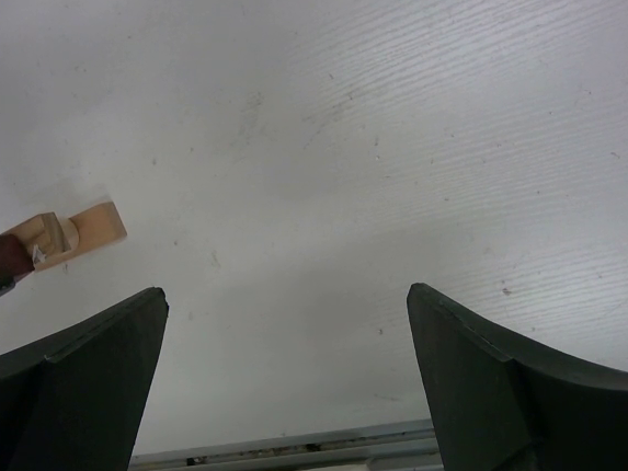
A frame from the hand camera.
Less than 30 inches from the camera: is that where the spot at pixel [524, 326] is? yes
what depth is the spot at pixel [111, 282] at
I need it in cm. 35.1 centimetres
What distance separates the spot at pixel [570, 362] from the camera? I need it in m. 0.082 metres
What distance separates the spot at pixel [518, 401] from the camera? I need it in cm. 7.4 centimetres
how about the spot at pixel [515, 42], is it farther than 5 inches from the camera yes
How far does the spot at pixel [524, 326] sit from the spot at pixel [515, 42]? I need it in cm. 17.9 centimetres
